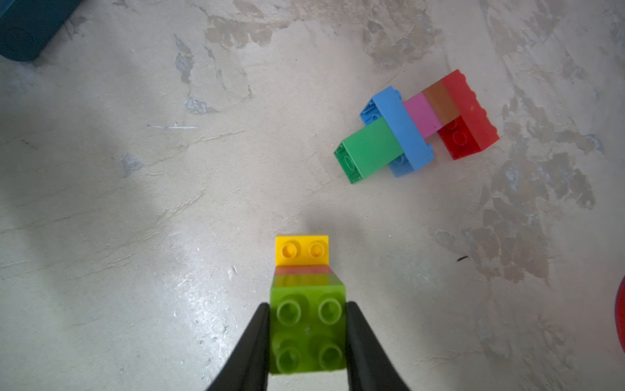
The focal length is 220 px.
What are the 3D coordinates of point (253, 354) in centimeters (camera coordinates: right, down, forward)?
(-1.7, 4.7, 6.8)

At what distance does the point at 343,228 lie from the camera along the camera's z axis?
0.19 meters

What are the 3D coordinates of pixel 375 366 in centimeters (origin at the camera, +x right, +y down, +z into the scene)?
(1.9, 4.6, 6.3)

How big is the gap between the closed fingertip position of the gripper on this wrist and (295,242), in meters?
0.04

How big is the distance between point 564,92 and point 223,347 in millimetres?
403

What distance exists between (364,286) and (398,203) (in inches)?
2.96

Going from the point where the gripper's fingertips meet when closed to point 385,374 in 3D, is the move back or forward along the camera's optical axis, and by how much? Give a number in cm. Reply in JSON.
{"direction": "back", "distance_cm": 3.5}

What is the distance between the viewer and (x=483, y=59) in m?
0.22

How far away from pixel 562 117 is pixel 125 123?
0.42m

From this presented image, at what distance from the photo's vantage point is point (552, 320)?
0.20m

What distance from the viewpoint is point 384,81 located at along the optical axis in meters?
0.21

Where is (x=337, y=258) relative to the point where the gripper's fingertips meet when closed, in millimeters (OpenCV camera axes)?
(24, 2, 96)

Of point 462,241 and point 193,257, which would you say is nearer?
point 193,257

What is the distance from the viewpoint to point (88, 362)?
0.17 m

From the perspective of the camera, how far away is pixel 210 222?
0.599 feet

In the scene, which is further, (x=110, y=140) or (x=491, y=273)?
(x=491, y=273)

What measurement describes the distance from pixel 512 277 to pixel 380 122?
187 millimetres

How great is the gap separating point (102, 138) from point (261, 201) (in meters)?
0.14

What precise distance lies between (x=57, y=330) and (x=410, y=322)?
0.921 ft

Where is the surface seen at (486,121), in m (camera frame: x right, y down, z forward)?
(0.146, -0.056, 0.181)

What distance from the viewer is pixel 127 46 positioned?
0.616 feet

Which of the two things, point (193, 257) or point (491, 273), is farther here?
point (491, 273)

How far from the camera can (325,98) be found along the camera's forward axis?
0.20 metres

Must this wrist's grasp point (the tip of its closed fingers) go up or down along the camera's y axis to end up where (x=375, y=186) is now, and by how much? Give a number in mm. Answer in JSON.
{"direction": "up", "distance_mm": 56}

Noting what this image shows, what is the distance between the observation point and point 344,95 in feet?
0.67
